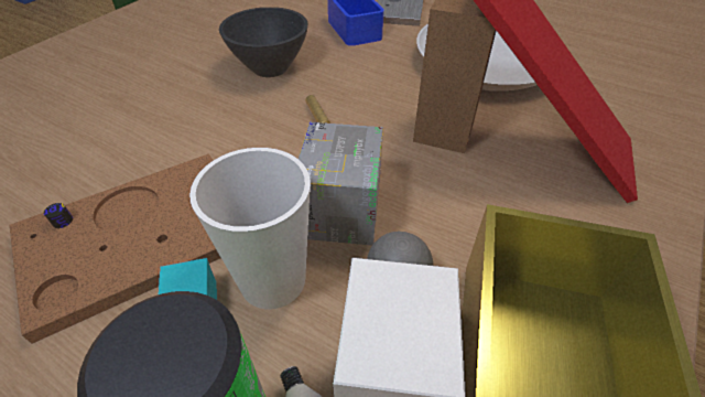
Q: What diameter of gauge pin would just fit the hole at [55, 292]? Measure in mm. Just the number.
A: 29
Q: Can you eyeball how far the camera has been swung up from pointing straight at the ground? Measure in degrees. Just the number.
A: 44
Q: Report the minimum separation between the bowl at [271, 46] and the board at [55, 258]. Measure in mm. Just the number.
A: 133
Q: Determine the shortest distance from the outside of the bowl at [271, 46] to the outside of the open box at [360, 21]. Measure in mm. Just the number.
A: 63
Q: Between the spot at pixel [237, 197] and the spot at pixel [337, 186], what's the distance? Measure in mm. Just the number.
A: 68
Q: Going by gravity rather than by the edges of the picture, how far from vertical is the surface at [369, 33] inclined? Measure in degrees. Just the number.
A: 0
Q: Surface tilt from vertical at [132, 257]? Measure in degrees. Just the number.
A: 90
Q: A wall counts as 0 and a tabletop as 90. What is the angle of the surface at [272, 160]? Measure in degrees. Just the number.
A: 6
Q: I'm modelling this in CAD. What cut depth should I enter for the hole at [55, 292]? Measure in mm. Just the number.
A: 6
